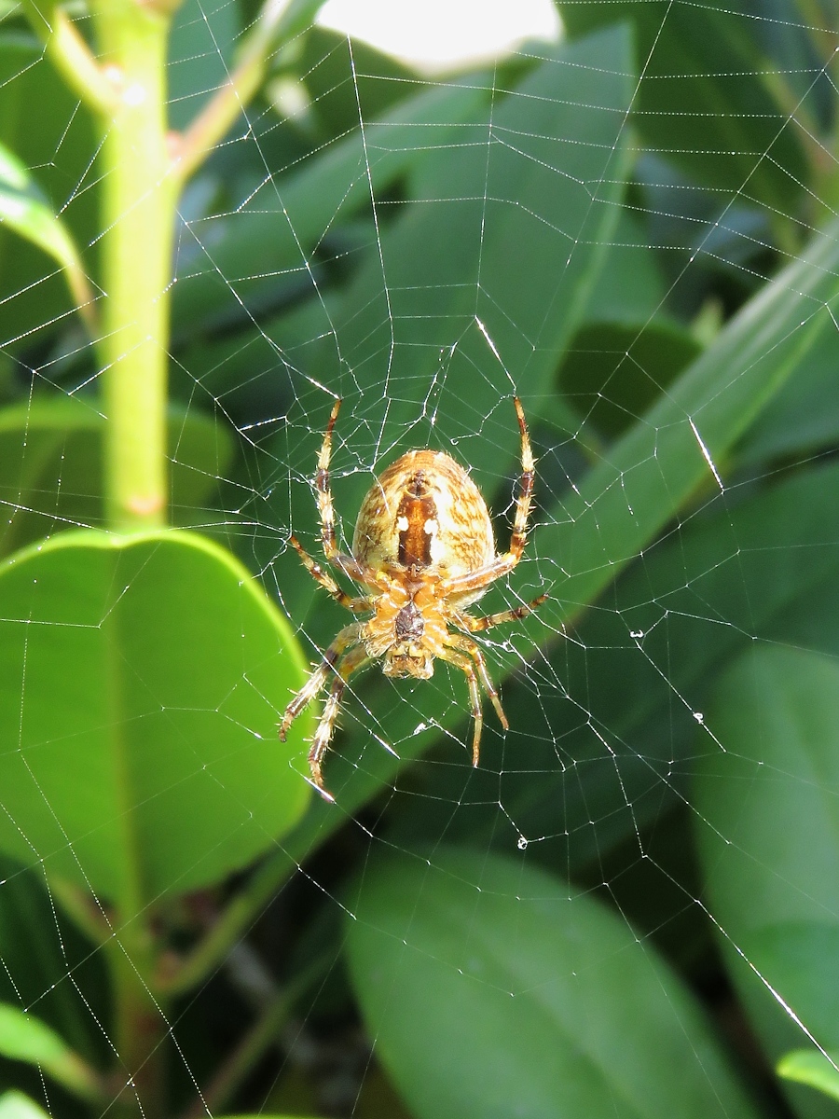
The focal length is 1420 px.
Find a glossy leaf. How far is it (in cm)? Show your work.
Pixel: (474, 283)
Opposite edges: (295, 600), (622, 33)
Size in pixels = √((622 - 295)² + (600 - 33)²) = 655 px
True size ≈ 5.5 cm
Distance = focal length × true size / size in pixels = 1420 × 5.5 / 655 = 11.9 cm
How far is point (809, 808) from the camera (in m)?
0.105
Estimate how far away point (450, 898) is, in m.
0.108
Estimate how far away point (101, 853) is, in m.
0.102
